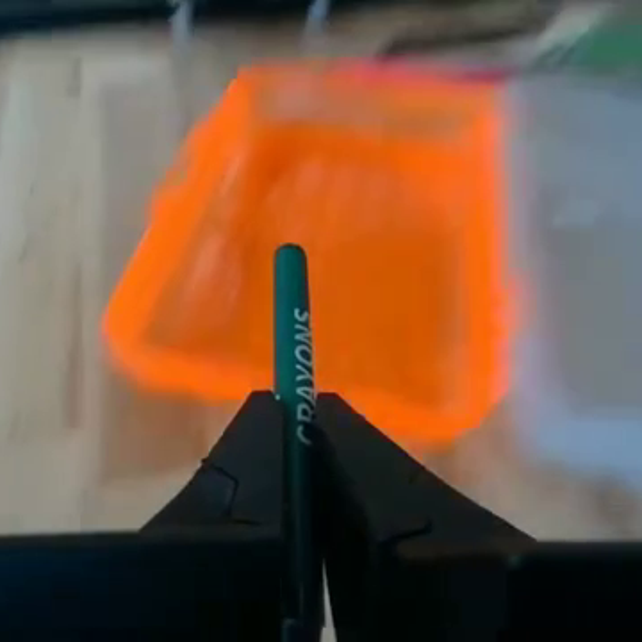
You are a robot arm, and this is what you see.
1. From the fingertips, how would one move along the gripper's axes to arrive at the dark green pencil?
Estimate: 0.003 m to the left, 0.020 m up and 0.009 m forward.
